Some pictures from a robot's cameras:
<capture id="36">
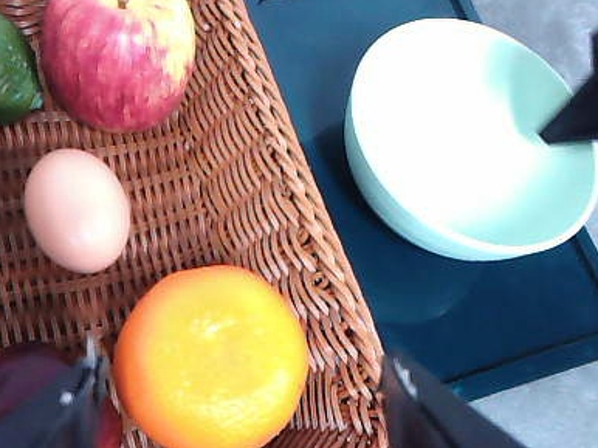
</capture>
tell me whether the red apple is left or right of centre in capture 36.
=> Left.
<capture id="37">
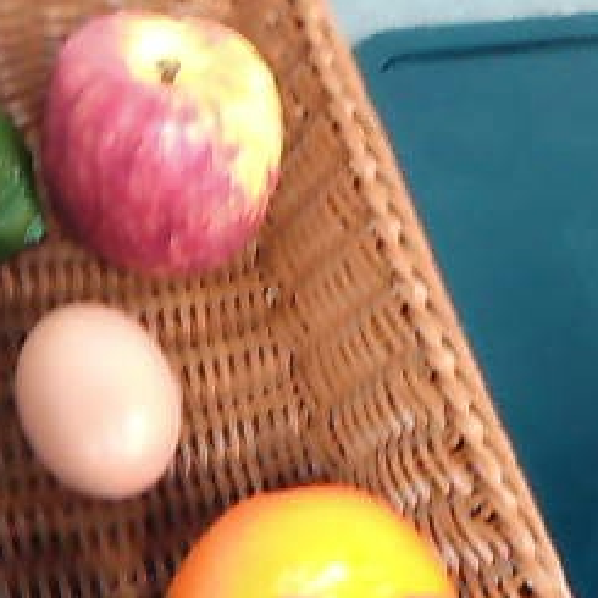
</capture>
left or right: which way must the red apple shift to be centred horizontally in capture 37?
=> Right.
